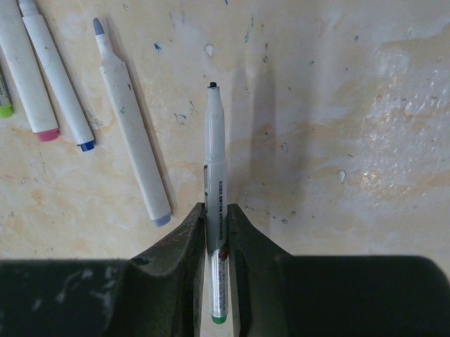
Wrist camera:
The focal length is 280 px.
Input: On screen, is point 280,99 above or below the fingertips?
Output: Above.
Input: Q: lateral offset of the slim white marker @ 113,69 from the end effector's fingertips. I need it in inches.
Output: 2.0 in left.
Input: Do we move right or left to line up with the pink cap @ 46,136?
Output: Left.
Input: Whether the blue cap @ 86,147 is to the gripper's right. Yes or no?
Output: No.
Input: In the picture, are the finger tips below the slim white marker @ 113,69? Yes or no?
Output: Yes.
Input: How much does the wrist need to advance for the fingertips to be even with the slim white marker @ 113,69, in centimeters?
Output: ~4.3 cm.
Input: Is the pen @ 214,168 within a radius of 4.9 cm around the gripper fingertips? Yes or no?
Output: Yes.
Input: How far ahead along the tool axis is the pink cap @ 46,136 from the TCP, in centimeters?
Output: ~4.0 cm.
